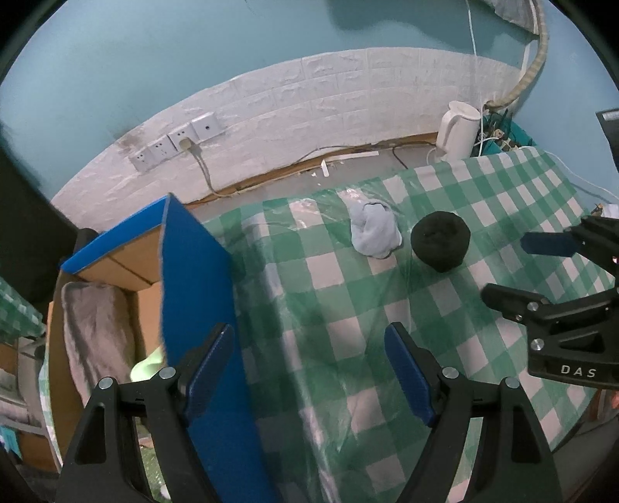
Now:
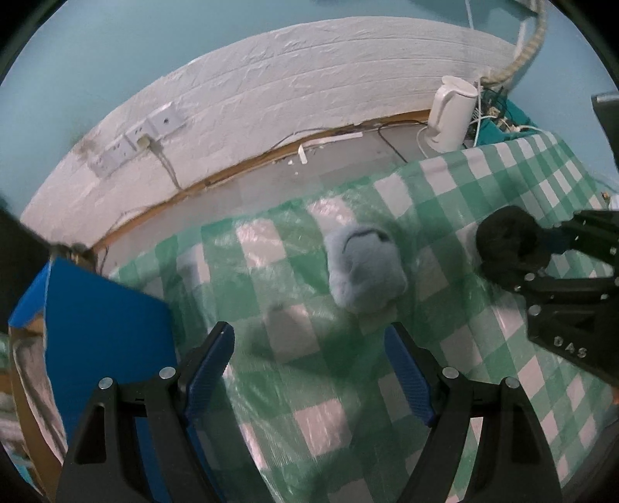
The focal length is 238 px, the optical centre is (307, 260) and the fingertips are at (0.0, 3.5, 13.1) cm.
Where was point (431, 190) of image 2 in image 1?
[423, 188]
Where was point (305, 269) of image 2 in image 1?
[336, 231]
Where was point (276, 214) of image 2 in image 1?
[317, 196]
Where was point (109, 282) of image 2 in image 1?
[198, 224]
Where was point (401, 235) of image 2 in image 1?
[401, 213]
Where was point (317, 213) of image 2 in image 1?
[344, 197]
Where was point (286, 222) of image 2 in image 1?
[324, 201]
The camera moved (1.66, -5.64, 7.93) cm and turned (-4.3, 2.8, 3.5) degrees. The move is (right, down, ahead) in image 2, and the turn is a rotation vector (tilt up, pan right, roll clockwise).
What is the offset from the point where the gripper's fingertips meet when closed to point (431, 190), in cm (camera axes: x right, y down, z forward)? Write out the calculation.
In image 1: (423, 188)
Lens distortion: too large to triangulate
Depth by eye ≈ 17.5 cm
Right of the camera ≈ 10.5 cm
Down from the camera ≈ -5.9 cm
From the fingertips = (right, down, depth) - fingertips = (10.5, -5.9, 17.5) - (0.0, 3.5, 13.1) = (10.5, -9.4, 4.4) cm
Is that point where the fingertips would close? no
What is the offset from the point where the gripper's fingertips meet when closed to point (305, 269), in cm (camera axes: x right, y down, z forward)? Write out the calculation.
In image 1: (336, 231)
Lens distortion: small
Without the rotation = (336, 231) rotated by (4.3, -2.8, -3.5) degrees = (322, 211)
Disparity in y = 211 - 269 = -58 px
Pixels from centre = 211 - 260 = -49 px
Depth = (focal length · move down - pixels from centre · move ahead) / disparity = (238 · (-5.64) - (-49) · 7.93) / (-58) = (-1342.32 - (-388.57)) / (-58) = -953.75 / (-58) = 16.4 cm
Right of the camera = (x - centre x) · depth / focal length = (305 - 307) · 16.4 / 238 = -0.1 cm
Down from the camera = (y - centre y) · depth / focal length = (269 - 260) · 16.4 / 238 = 0.6 cm
From the fingertips = (right, down, depth) - fingertips = (-0.1, 0.6, 16.4) - (0.0, 3.5, 13.1) = (-0.1, -2.9, 3.3) cm
Is that point where the fingertips would close? no
